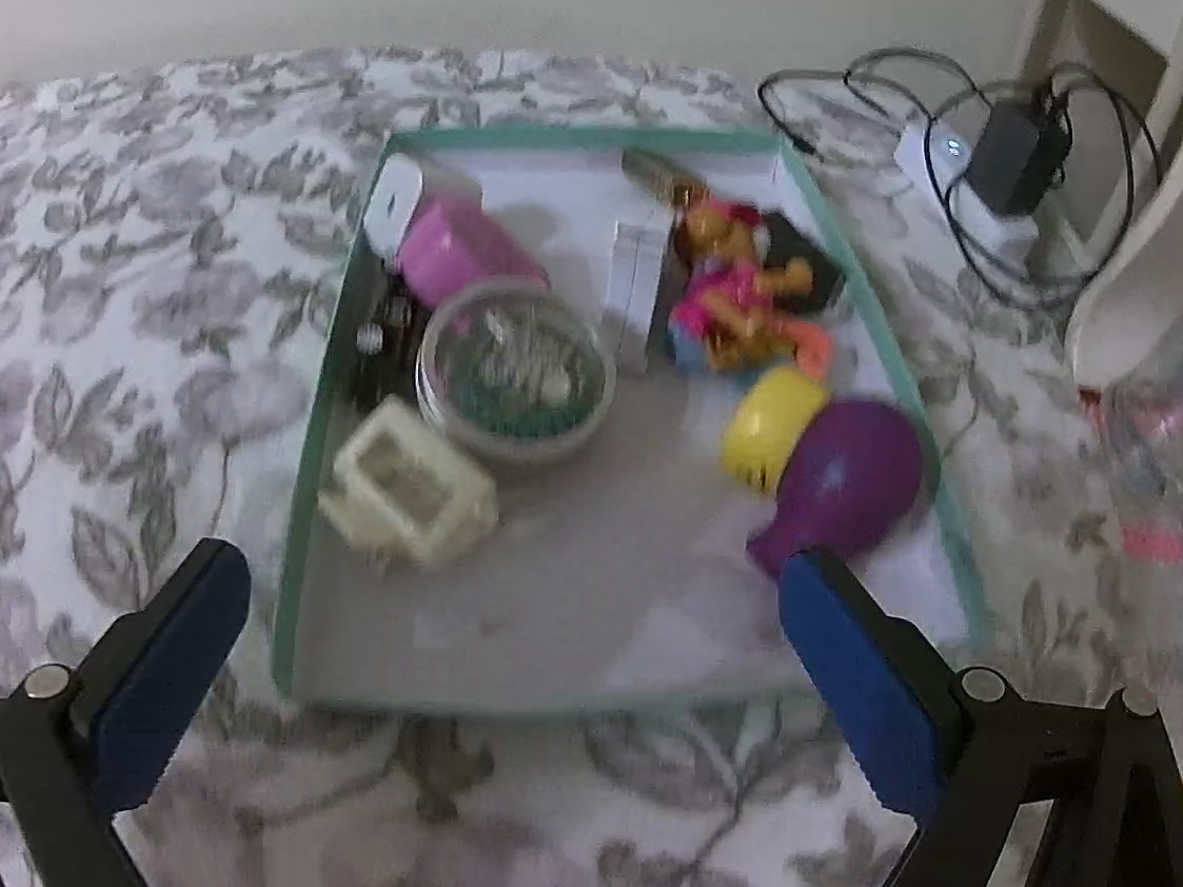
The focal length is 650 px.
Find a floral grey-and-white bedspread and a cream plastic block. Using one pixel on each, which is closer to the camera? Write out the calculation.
Floral grey-and-white bedspread: pixel (77, 265), depth ~ 33.3 cm
Cream plastic block: pixel (410, 486), depth ~ 20.9 cm
Depths: 20.9 < 33.3
Closer to the camera: cream plastic block
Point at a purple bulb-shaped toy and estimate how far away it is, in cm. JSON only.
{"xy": [850, 478], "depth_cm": 17.2}
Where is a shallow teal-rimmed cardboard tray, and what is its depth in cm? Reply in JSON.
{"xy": [329, 424], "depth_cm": 23.5}
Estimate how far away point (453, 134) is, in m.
0.347
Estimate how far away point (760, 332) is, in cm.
22.1
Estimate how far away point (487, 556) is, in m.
0.216
